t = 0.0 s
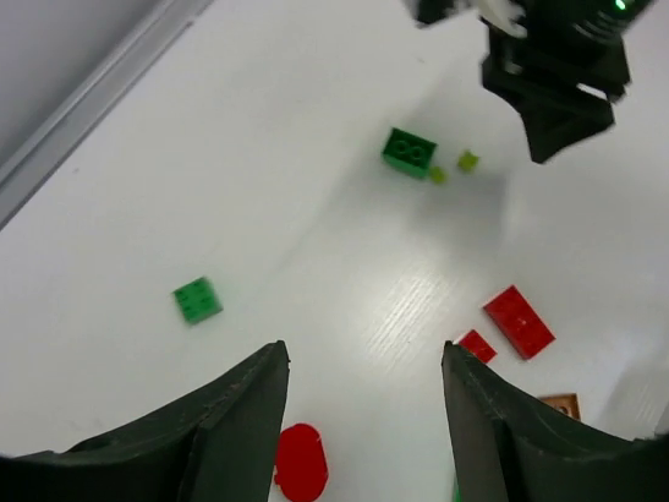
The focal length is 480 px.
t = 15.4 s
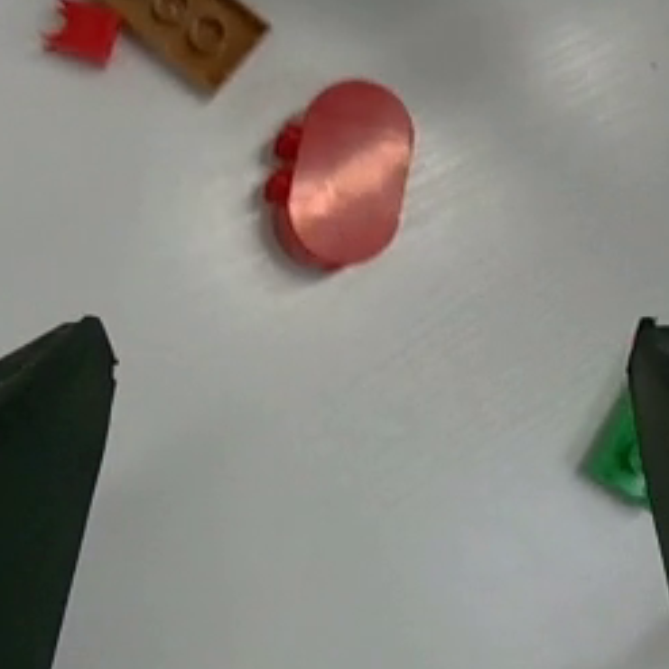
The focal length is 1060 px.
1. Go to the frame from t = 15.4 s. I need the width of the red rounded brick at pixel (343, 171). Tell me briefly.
That'd be about 1.9in.
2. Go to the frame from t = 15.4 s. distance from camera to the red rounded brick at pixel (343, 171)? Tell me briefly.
It's roughly 13.9in from the lens.
